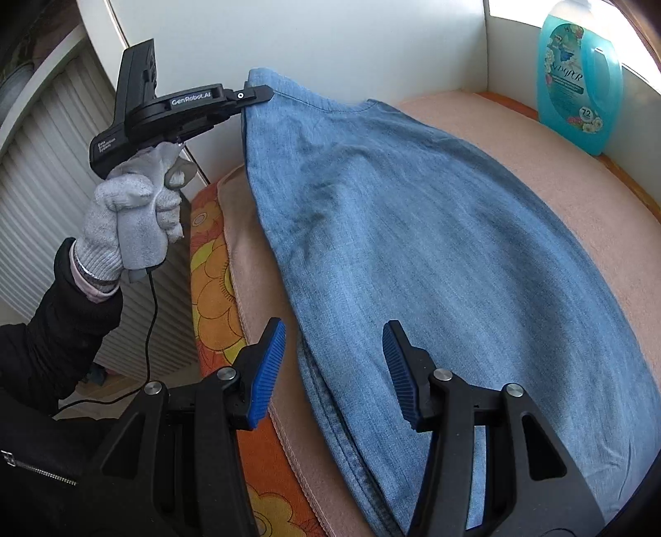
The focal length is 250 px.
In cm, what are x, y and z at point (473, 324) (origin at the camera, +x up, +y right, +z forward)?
(-4.0, 8.5, 13.4)

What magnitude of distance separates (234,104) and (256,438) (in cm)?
26.8

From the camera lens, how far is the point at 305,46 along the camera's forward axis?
22.8cm

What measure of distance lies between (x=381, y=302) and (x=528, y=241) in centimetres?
12.1

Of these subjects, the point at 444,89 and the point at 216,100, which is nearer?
the point at 216,100

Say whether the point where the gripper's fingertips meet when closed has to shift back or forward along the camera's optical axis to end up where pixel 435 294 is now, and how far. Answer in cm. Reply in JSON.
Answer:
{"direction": "forward", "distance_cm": 2.3}

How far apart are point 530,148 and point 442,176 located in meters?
0.176

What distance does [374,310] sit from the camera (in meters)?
0.158

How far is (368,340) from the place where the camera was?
0.148 m

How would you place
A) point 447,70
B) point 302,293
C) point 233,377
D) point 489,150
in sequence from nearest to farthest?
1. point 233,377
2. point 302,293
3. point 489,150
4. point 447,70

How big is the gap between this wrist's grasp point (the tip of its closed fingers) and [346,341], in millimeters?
25

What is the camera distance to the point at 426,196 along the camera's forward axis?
204 mm

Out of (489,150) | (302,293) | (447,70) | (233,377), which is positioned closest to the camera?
(233,377)

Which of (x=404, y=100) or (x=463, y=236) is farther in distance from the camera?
(x=404, y=100)

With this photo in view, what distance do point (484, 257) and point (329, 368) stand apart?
0.422 ft

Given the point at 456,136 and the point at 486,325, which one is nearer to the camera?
the point at 486,325

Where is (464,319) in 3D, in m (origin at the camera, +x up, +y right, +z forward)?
(-0.037, 0.081, 0.138)

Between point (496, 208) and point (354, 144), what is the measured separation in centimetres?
17.0

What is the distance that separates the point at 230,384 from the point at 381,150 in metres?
0.260

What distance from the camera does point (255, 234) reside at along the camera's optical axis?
0.747 feet

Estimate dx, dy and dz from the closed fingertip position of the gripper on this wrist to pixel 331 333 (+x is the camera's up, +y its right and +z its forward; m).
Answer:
(-0.009, -0.001, 0.021)

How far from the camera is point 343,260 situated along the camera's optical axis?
182 millimetres

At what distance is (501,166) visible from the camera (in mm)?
201

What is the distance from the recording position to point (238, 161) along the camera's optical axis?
1.100 ft

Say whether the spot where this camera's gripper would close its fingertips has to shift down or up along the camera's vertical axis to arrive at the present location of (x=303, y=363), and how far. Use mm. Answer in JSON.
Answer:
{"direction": "down", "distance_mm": 25}

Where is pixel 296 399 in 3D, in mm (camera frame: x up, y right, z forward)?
(-84, -21, 134)

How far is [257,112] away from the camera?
0.746 feet
